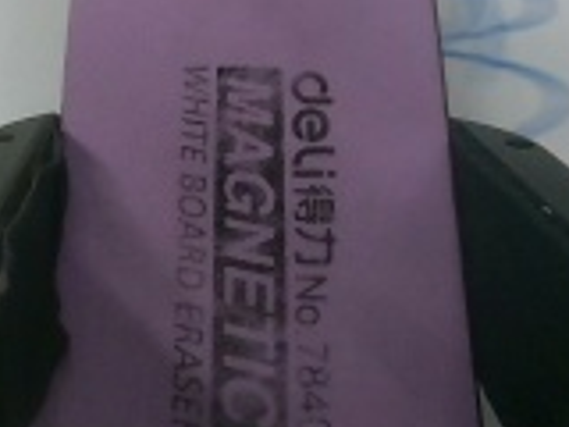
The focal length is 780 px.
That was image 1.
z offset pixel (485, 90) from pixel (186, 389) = 5 centimeters
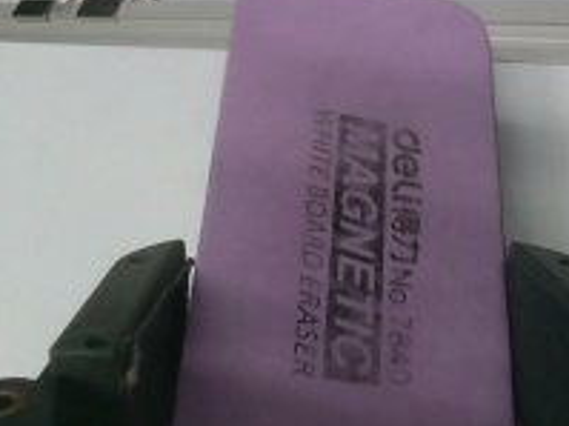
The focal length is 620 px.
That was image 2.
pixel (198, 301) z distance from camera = 9 centimeters
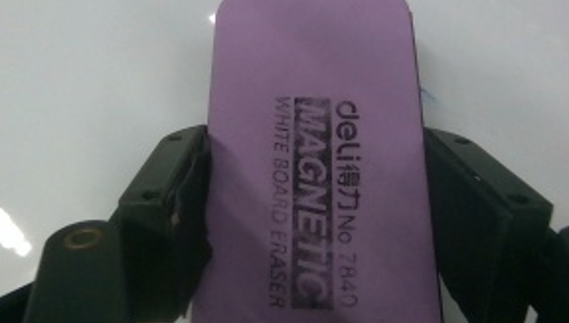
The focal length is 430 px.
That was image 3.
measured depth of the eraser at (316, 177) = 8 centimeters
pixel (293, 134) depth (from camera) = 9 centimeters
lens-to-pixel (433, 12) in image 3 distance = 14 centimeters
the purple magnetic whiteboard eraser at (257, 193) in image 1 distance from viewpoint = 8 centimeters
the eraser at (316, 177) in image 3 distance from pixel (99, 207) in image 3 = 8 centimeters
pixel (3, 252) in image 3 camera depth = 12 centimeters
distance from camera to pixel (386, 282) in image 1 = 8 centimeters
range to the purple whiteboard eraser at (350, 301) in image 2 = 9 centimeters
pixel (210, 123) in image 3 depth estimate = 9 centimeters
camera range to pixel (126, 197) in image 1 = 8 centimeters
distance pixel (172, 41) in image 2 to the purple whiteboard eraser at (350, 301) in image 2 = 13 centimeters
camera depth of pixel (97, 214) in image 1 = 8 centimeters
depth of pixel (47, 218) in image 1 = 8 centimeters
